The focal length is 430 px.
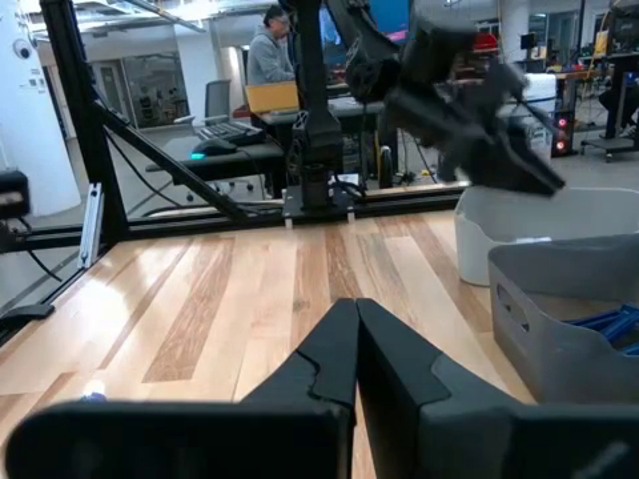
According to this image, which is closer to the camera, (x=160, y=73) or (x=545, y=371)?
(x=545, y=371)

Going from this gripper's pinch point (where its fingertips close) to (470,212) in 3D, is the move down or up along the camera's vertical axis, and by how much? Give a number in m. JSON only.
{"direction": "up", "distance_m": 0.055}

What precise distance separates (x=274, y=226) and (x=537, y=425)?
2.423 ft

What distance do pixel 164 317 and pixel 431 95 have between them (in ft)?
1.29

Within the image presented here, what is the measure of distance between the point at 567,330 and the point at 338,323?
10.00 inches

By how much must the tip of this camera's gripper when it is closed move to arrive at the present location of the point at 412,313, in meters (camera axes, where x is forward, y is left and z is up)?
(0.349, -0.088, -0.059)

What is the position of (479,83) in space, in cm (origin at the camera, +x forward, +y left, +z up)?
(45.4, -16.8, 16.4)

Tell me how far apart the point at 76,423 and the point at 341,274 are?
1.738 ft

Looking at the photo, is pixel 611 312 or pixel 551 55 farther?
pixel 551 55

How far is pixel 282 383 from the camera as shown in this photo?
0.210 feet

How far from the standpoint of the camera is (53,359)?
0.43 m

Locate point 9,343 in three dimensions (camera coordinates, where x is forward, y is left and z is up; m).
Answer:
(0.468, 0.342, -0.115)

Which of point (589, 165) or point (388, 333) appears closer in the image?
point (388, 333)

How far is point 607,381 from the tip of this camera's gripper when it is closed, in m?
0.26

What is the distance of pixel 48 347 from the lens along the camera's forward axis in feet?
1.49

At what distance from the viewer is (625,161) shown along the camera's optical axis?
3.97m

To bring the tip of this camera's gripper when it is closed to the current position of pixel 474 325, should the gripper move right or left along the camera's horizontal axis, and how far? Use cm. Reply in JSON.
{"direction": "right", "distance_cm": 14.3}

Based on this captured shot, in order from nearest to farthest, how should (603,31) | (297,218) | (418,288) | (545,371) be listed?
(545,371) < (418,288) < (297,218) < (603,31)

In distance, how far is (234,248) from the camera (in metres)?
0.69

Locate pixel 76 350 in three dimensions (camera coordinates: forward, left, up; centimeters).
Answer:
(44.5, 25.4, -11.6)

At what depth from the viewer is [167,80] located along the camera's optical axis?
13.809 ft

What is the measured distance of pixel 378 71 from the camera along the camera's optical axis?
1.633 feet

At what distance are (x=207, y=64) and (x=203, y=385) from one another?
4.34m

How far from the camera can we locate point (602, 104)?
13.604ft

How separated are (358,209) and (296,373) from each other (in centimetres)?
70.4

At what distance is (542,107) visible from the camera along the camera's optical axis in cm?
61.2

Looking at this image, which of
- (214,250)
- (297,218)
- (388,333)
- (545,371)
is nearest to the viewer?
(388,333)
